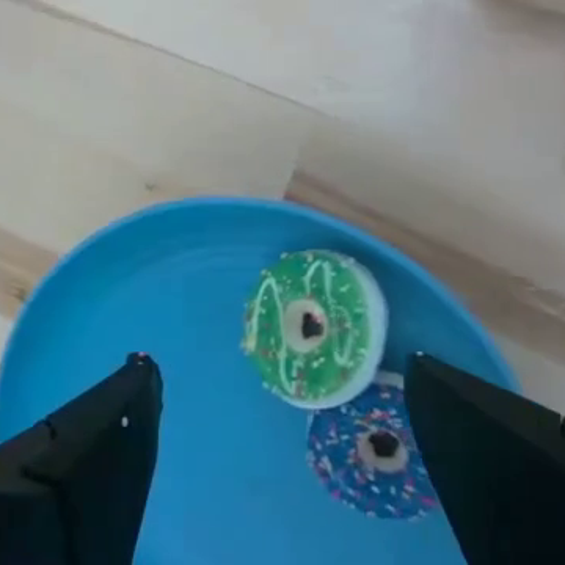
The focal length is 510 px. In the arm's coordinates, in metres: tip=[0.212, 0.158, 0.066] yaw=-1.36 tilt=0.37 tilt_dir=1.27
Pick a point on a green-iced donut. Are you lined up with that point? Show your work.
Green-iced donut: at (313, 327)
Spot straight below the gripper: (326, 315)
Gap right in the image ≈ -0.004 m
Gap up in the image ≈ -0.005 m
Image right, in the arm's axes = (cos(yaw), sin(yaw)) = (cos(-1.36), sin(-1.36)) = (0.209, -0.978)
Image up, in the arm's axes = (-sin(yaw), cos(yaw)) = (0.978, 0.209)
Move = gap right · image right + gap up · image up = -0.004 · (0.209, -0.978) + (-0.005) · (0.978, 0.209) = (-0.006, 0.003) m
Target = tip + move = (0.212, 0.158) + (-0.006, 0.003) = (0.206, 0.161) m
Length of the move = √((-0.006)² + 0.003²) = 0.007 m
Lined up (within 0.02 m)? 0.007 < 0.02, so yes
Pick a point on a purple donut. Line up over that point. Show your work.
Purple donut: at (375, 448)
Spot straight below the gripper: (326, 315)
Gap right in the image ≈ 0.017 m
Gap up in the image ≈ -0.045 m
Image right, in the arm's axes = (cos(yaw), sin(yaw)) = (cos(-1.36), sin(-1.36)) = (0.209, -0.978)
Image up, in the arm's axes = (-sin(yaw), cos(yaw)) = (0.978, 0.209)
Move = gap right · image right + gap up · image up = 0.017 · (0.209, -0.978) + (-0.045) · (0.978, 0.209) = (-0.040, -0.026) m
Target = tip + move = (0.212, 0.158) + (-0.040, -0.026) = (0.172, 0.132) m
Length of the move = √((-0.040)² + (-0.026)²) = 0.048 m
Lined up to begin with (within 0.02 m)? 0.048 ≥ 0.02, so no
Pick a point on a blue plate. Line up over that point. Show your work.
Blue plate: at (124, 328)
Spot straight below the gripper: (326, 315)
Gap right in the image ≈ -0.081 m
Gap up in the image ≈ -0.015 m
Image right, in the arm's axes = (cos(yaw), sin(yaw)) = (cos(-1.36), sin(-1.36)) = (0.209, -0.978)
Image up, in the arm's axes = (-sin(yaw), cos(yaw)) = (0.978, 0.209)
Move = gap right · image right + gap up · image up = -0.081 · (0.209, -0.978) + (-0.015) · (0.978, 0.209) = (-0.032, 0.076) m
Target = tip + move = (0.212, 0.158) + (-0.032, 0.076) = (0.180, 0.234) m
Length of the move = √((-0.032)² + 0.076²) = 0.082 m
Lined up to begin with (within 0.02 m)? 0.082 ≥ 0.02, so no
